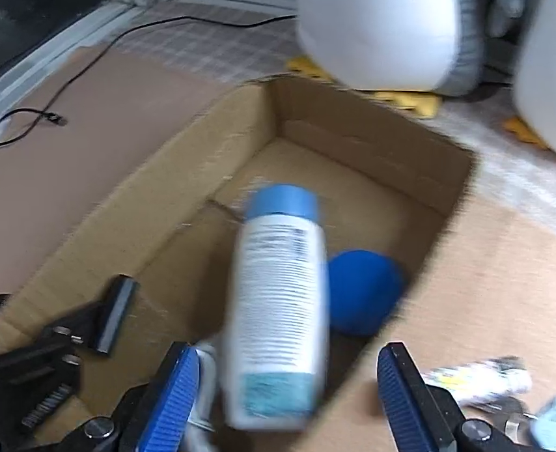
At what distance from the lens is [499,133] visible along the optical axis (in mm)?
301

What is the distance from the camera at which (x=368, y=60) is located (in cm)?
30.2

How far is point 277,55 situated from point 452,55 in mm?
193

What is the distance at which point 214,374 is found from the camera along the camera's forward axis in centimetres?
18.5

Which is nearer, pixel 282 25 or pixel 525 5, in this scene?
pixel 525 5

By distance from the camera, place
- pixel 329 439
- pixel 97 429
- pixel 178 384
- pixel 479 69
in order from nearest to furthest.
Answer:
pixel 97 429 → pixel 178 384 → pixel 329 439 → pixel 479 69

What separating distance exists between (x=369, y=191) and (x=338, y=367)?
123mm

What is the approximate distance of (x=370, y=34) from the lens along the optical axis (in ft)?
0.926

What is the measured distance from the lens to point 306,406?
0.157m

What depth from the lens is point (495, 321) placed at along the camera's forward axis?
211 mm

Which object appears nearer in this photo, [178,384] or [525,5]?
[178,384]

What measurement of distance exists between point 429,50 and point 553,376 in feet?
0.807

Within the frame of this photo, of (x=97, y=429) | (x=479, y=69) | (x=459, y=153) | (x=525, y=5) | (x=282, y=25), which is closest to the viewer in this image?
(x=97, y=429)

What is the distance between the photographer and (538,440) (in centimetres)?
16.2

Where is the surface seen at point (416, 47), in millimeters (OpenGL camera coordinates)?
(105, 139, -277)

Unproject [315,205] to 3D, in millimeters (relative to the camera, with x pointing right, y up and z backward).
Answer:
(23, 12, -243)

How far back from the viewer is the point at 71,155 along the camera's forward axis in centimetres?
35.9

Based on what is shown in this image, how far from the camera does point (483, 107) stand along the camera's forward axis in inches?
12.67

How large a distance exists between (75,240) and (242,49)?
302mm

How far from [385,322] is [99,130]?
1.078 feet

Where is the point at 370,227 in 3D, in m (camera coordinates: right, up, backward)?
(0.059, -0.001, -0.254)

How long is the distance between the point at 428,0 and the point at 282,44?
201mm
